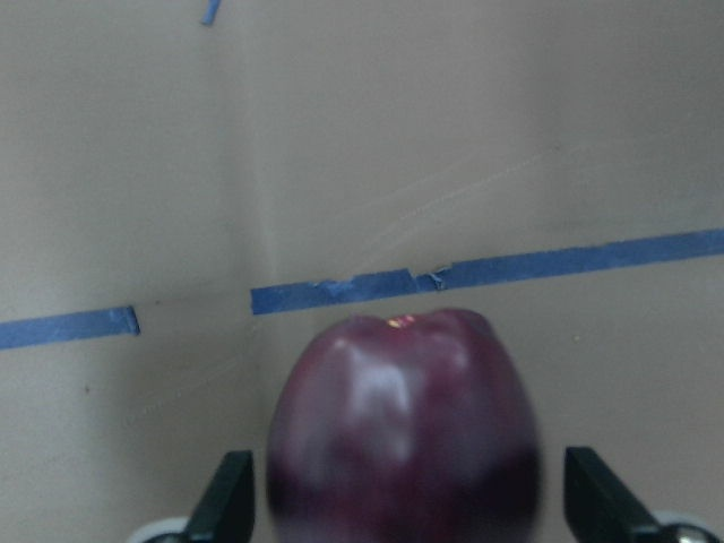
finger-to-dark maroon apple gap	1.2 centimeters.
